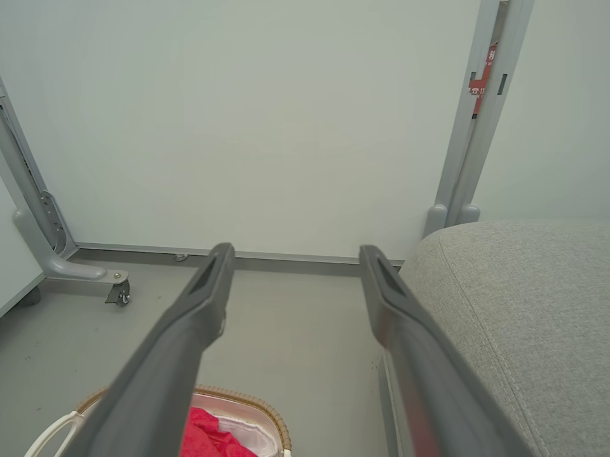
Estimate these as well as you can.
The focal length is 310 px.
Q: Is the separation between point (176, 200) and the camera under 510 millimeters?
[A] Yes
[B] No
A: B
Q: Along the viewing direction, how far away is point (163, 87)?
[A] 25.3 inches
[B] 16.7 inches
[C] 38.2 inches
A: A
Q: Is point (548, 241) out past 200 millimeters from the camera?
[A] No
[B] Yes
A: B
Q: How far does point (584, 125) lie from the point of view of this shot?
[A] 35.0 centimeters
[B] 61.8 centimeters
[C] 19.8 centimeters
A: B
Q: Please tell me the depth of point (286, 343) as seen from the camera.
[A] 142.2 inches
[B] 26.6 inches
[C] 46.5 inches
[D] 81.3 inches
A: B
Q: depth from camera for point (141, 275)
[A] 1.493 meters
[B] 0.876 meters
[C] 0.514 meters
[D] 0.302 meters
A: B
